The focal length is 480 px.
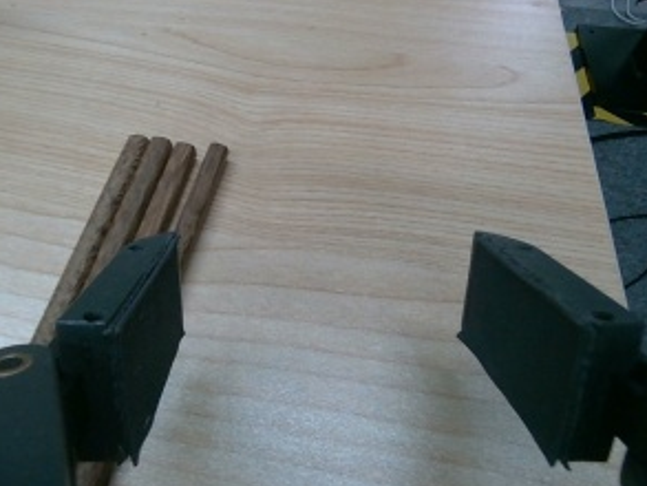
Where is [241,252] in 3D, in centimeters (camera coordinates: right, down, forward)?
(-2.3, 0.3, 13.4)

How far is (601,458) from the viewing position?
2.91 inches

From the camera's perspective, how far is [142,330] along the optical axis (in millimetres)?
72

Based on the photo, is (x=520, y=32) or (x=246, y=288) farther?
(x=520, y=32)

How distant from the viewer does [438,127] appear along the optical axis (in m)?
0.17

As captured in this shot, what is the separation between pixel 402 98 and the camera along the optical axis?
173 millimetres

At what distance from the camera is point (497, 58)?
19.0 centimetres

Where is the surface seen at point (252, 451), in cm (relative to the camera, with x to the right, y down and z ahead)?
(-1.6, 4.6, 10.6)

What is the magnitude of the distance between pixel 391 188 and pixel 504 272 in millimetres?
68

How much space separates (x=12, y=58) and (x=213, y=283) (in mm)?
135

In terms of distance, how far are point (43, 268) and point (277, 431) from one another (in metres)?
0.08

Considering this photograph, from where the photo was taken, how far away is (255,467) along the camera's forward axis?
0.10 m

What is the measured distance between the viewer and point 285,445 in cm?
10.7

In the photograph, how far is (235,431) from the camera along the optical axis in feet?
0.35

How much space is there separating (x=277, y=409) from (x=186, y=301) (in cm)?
3.7

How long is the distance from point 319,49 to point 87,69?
9.0cm

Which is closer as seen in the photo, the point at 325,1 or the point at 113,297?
the point at 113,297

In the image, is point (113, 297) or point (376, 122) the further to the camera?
point (376, 122)

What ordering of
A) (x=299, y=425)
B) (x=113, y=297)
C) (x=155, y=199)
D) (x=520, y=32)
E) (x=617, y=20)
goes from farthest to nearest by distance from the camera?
(x=617, y=20), (x=520, y=32), (x=155, y=199), (x=299, y=425), (x=113, y=297)

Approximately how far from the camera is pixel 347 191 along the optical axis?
149 millimetres

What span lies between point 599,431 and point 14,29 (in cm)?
23.6

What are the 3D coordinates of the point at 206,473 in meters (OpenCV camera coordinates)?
(-0.025, 0.050, 0.103)

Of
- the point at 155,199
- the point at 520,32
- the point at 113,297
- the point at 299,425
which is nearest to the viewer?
the point at 113,297
